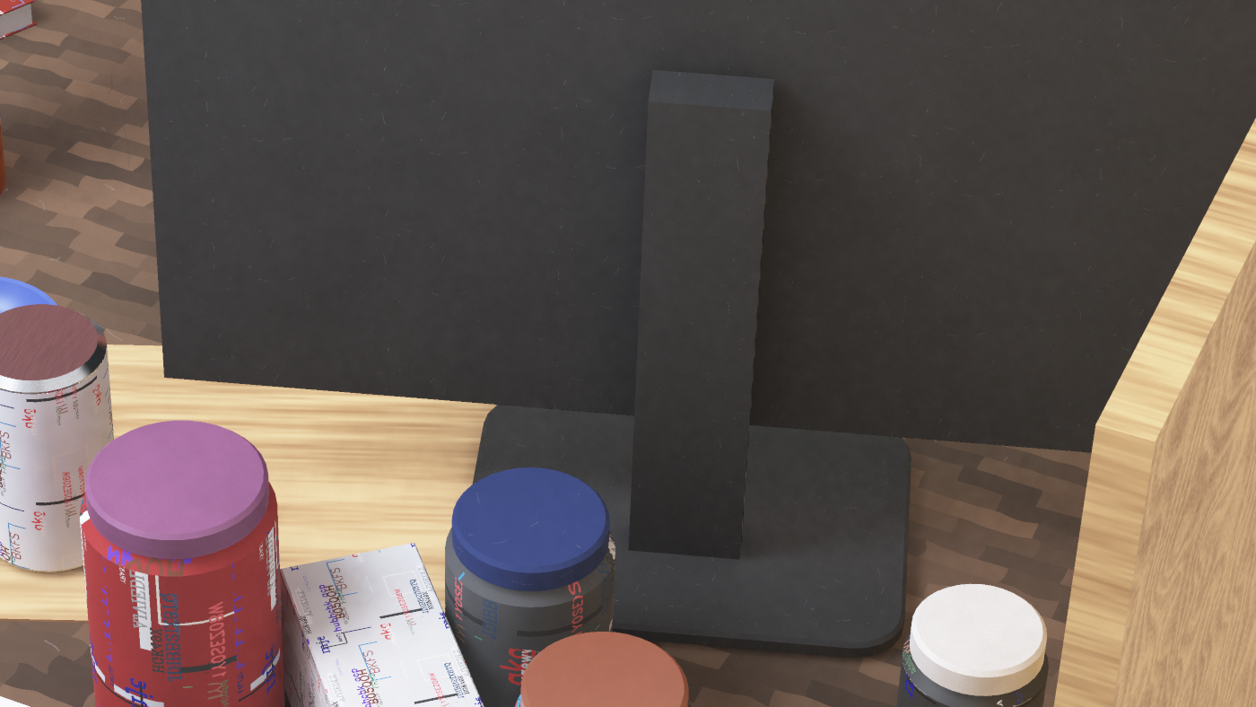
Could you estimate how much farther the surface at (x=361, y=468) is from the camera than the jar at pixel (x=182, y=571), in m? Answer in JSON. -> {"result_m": 0.26}
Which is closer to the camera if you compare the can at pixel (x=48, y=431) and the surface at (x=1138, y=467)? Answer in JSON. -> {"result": "surface at (x=1138, y=467)"}
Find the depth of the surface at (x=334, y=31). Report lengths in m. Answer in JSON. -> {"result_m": 1.65}
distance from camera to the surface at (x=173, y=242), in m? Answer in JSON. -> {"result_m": 1.73}
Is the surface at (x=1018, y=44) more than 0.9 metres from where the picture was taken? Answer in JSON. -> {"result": true}
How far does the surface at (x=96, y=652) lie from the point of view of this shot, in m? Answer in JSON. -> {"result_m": 1.65}
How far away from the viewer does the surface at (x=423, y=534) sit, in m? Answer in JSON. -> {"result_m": 1.81}
